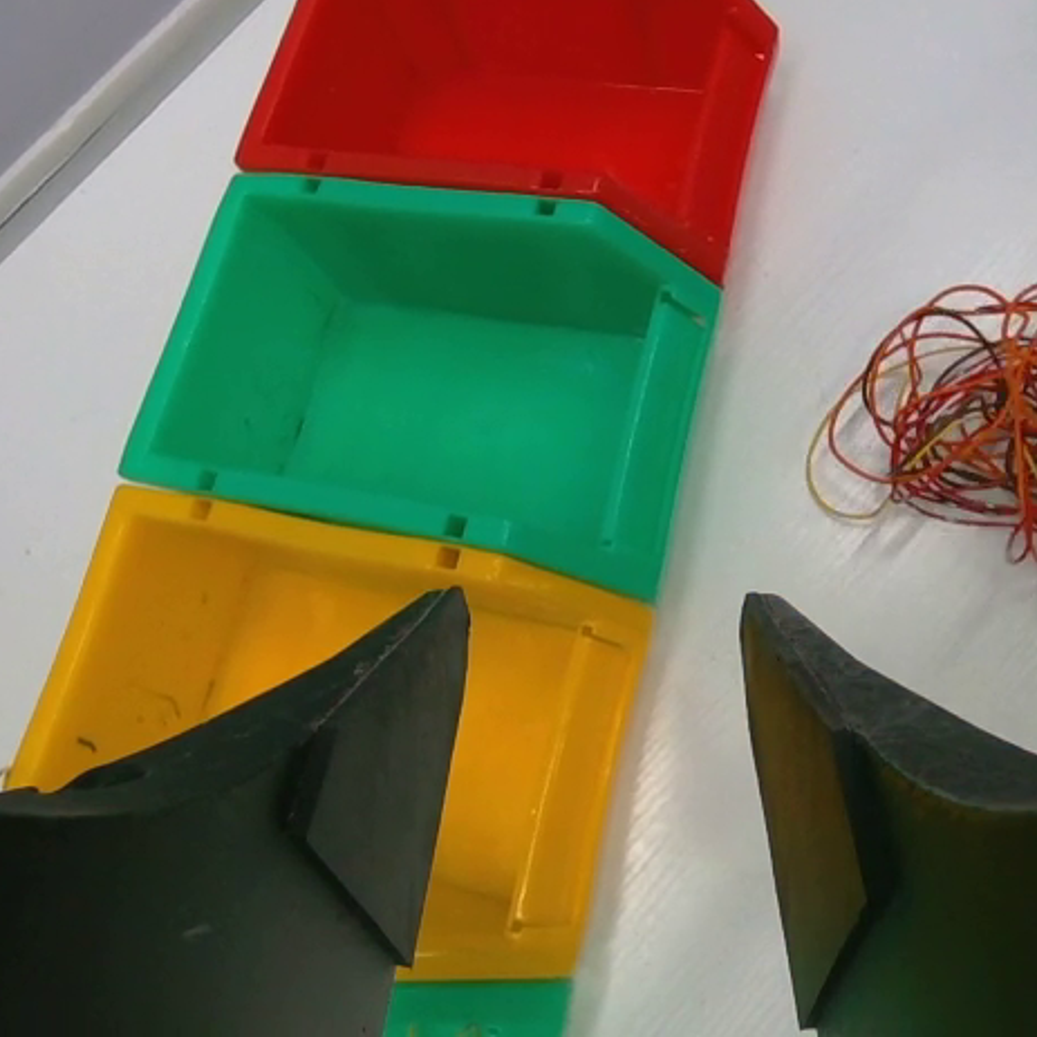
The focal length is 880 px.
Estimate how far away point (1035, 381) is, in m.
0.30
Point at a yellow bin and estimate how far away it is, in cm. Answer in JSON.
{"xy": [213, 599], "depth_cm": 32.8}
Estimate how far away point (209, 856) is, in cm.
6.3
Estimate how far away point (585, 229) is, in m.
0.29
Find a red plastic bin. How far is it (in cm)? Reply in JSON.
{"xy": [601, 83], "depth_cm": 39.4}
